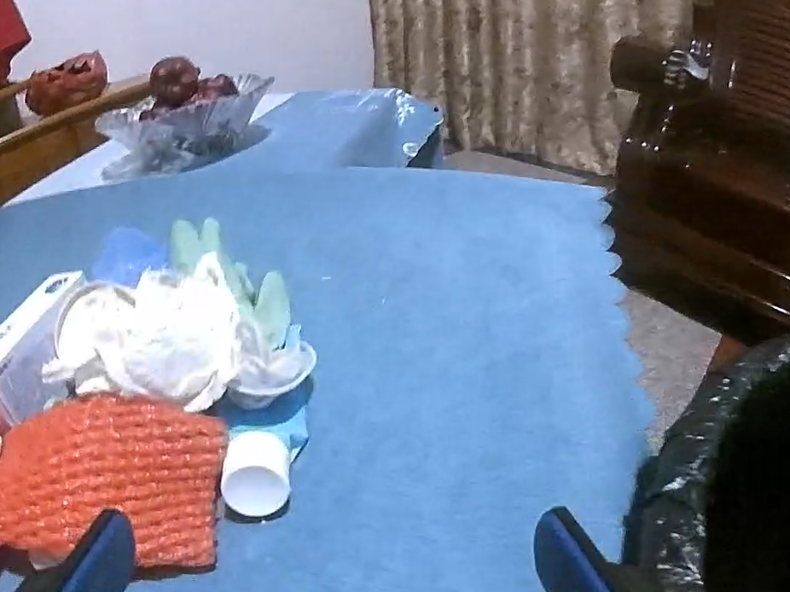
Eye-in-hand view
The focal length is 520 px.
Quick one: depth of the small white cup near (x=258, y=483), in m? 0.204m.
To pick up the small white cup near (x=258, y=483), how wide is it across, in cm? 2.7cm.
